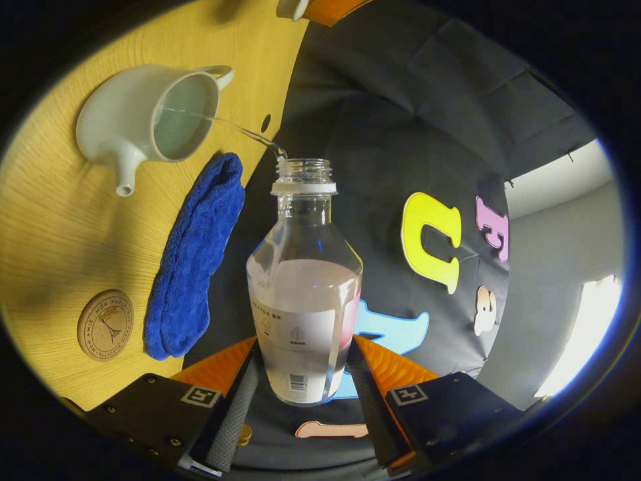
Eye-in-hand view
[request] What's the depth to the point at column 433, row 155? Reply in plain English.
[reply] Approximately 60.7 centimeters.
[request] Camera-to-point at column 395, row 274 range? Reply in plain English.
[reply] I'd estimate 60.8 centimeters.
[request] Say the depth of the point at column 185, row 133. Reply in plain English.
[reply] The point at column 185, row 133 sits about 11.9 centimeters away.
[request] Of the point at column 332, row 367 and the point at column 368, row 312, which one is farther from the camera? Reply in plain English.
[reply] the point at column 368, row 312
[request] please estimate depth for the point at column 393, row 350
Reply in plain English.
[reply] Roughly 54.5 centimeters.
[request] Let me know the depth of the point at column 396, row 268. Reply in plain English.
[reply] Maybe 61.0 centimeters.
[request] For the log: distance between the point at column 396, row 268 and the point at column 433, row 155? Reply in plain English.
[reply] It comes to 45.6 centimeters.
